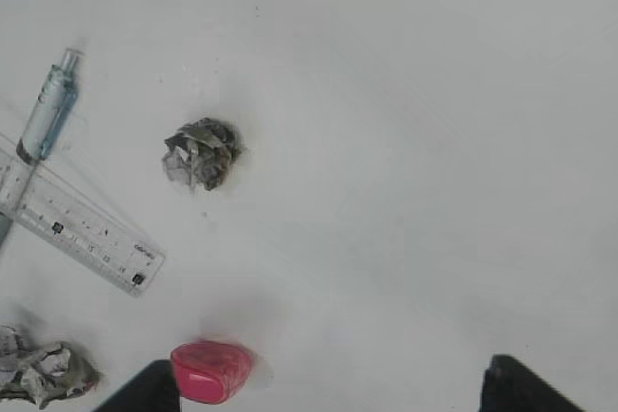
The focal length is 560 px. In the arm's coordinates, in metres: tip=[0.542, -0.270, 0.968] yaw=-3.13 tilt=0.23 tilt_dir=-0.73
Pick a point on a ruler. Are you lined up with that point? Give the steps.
Ruler: pixel (51, 210)
Going straight down, the gripper lands at: (379, 214)
Offset right in the image ≈ -0.175 m
Offset up in the image ≈ -0.001 m
Image right, in the arm's axes = (cos(yaw), sin(yaw)) = (cos(-3.13), sin(-3.13)) = (-1.000, -0.012)
Image up, in the arm's axes = (-sin(yaw), cos(yaw)) = (0.012, -1.000)
Move = offset right × image right + offset up × image up = -0.175 × (-1.000, -0.012) + (-0.001) × (0.012, -1.000) = (0.175, 0.003) m
New position = tip + move = (0.542, -0.270) + (0.175, 0.003) = (0.717, -0.267) m
Distance to move = √(0.175² + 0.003²) = 0.175 m
Lined up (within 0.02 m)? 0.175 ≥ 0.02, so no
